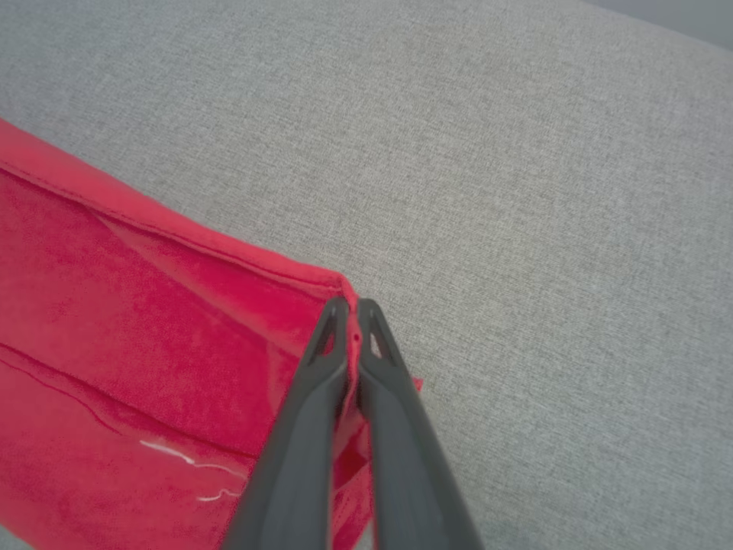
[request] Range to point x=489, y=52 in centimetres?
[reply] 24.1 cm
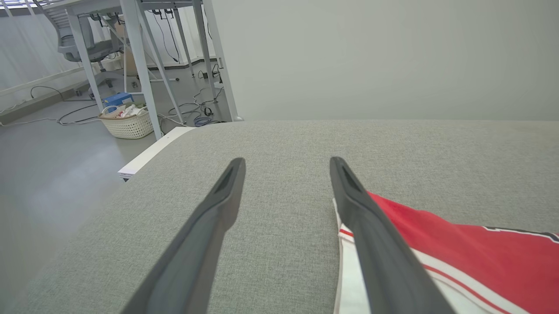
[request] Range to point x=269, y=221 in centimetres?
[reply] 25.1 cm
